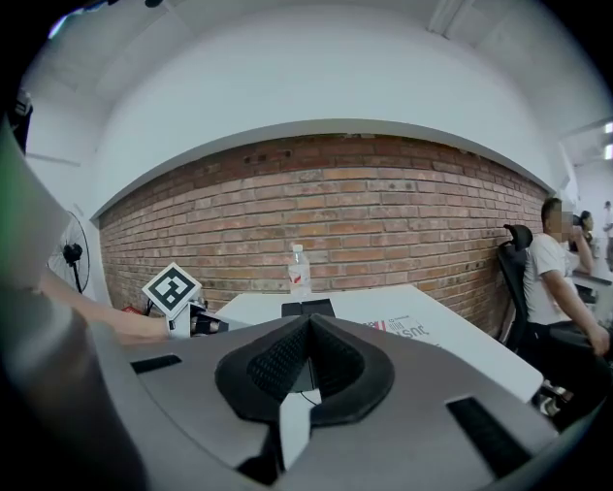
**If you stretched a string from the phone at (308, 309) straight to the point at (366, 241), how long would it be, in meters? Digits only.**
0.408

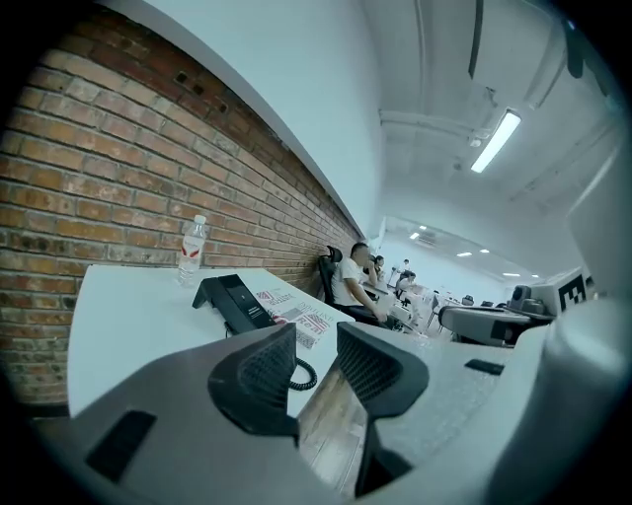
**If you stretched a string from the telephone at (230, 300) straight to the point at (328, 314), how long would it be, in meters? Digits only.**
0.412

